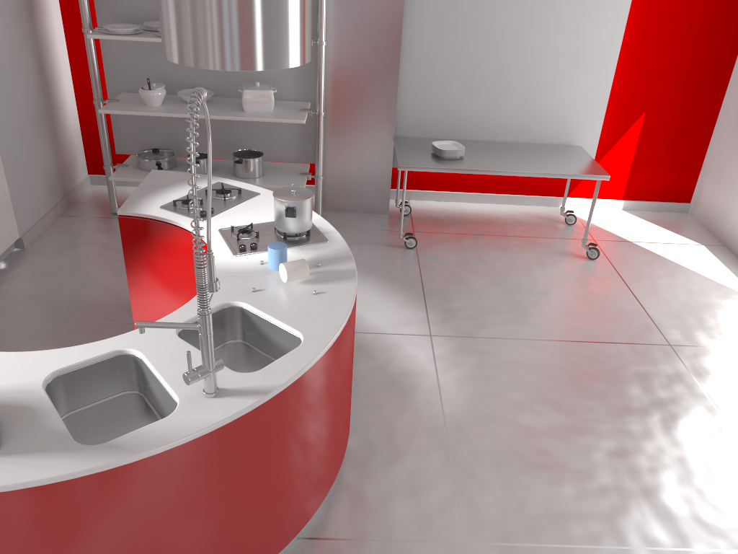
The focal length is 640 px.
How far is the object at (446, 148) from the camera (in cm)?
485.9
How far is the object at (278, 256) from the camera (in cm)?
270.9
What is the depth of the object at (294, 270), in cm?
262.5
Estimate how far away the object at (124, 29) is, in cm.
445.6
